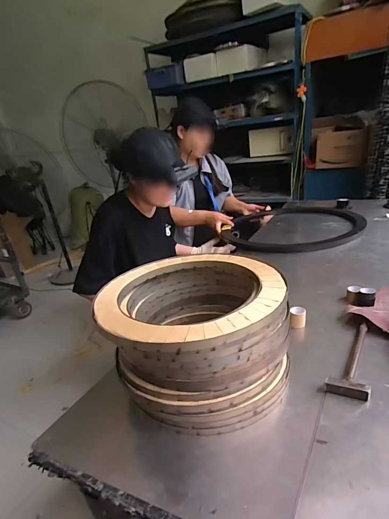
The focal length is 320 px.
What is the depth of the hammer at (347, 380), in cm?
63.8
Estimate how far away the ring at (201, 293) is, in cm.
54.3
